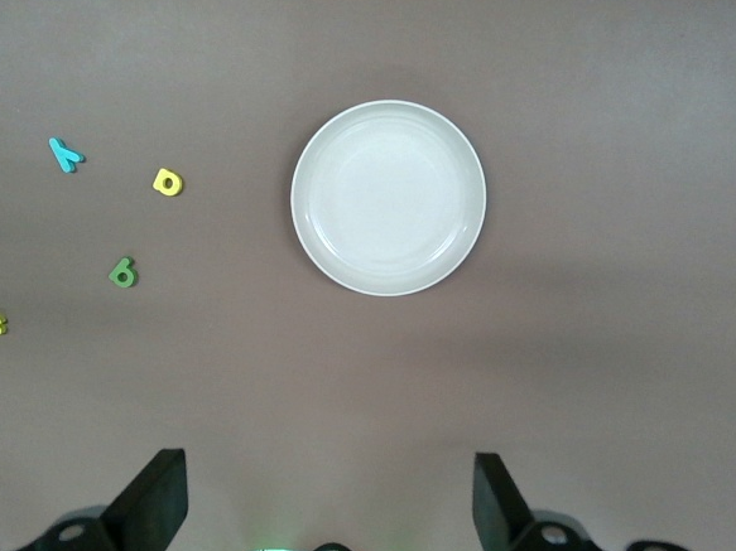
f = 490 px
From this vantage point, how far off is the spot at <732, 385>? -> 58.6 centimetres
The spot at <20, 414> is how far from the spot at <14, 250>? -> 20.9 centimetres
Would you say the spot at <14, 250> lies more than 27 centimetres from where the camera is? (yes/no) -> yes
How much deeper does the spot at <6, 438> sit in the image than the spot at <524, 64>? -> 11.0 centimetres
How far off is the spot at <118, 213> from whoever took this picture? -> 52.2 centimetres
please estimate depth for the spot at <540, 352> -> 57.2 centimetres
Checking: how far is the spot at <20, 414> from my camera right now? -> 58.8 centimetres
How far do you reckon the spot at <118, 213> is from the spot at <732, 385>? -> 74.2 centimetres
